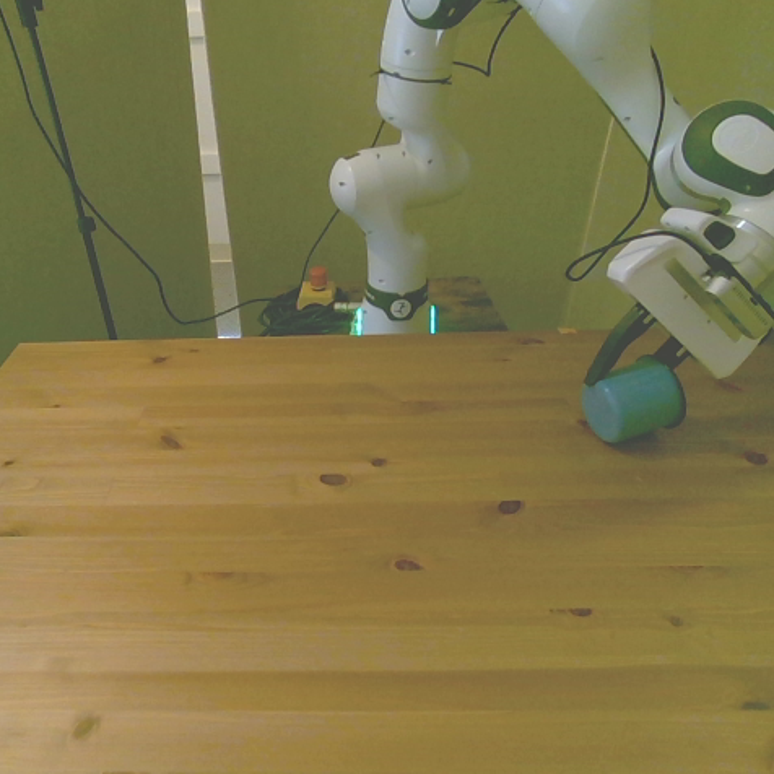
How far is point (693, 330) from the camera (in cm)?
70.1
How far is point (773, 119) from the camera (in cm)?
63.7
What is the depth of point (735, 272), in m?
0.661
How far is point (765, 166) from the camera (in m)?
0.636
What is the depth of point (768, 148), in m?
0.634
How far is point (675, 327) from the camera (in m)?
0.699
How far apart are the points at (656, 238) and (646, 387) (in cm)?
17.1
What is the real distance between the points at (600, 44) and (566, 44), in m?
0.037
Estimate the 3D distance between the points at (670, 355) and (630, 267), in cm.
12.8
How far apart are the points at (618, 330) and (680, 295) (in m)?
0.069
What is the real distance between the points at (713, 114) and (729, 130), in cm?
2.5
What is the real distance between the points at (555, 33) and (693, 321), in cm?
36.4
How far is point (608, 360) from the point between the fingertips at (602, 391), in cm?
4.4
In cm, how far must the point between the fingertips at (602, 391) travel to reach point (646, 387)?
4.7
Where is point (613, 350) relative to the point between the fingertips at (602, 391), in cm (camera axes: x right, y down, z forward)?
-0.2, -4.5, -3.1
